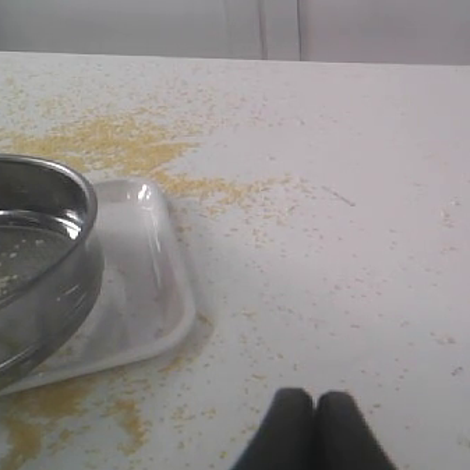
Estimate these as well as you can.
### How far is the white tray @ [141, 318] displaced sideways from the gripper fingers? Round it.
left 9 centimeters

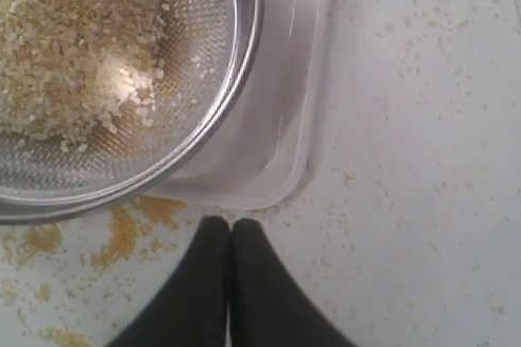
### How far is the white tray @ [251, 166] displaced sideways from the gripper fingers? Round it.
right 1 centimeter

